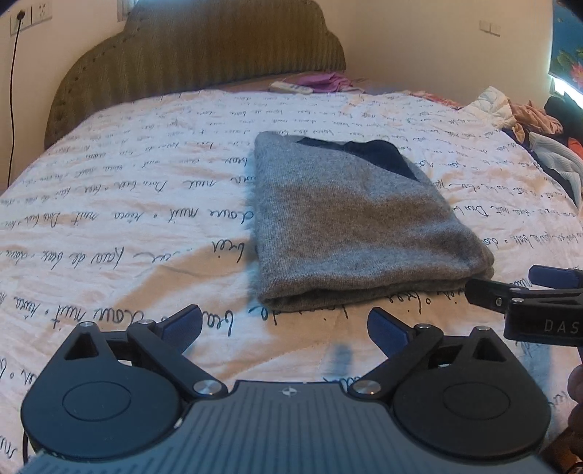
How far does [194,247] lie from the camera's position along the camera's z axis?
0.746ft

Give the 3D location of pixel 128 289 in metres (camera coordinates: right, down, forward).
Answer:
(-0.133, 0.035, 0.201)

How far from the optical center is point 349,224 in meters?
0.206

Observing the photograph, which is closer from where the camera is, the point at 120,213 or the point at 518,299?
the point at 518,299

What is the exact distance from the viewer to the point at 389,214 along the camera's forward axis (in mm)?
213

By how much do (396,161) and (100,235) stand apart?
35.2 cm

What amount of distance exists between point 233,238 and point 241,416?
0.195 m

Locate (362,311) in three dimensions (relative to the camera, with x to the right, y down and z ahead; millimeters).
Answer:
(57, 48, 197)

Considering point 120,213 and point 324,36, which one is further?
point 324,36

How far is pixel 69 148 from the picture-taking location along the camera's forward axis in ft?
1.464

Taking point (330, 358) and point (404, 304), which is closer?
point (330, 358)

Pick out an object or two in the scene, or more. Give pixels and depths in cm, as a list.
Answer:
- folded grey knit garment [350,226]: 20.5 cm
- green padded headboard [196,58]: 100.4 cm

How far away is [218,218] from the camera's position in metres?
0.276

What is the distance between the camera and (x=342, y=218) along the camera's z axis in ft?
0.679

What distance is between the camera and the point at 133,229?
0.849 ft

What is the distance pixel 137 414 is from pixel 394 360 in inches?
2.76

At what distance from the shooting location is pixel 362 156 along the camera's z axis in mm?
315

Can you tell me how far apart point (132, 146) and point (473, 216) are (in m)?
0.569
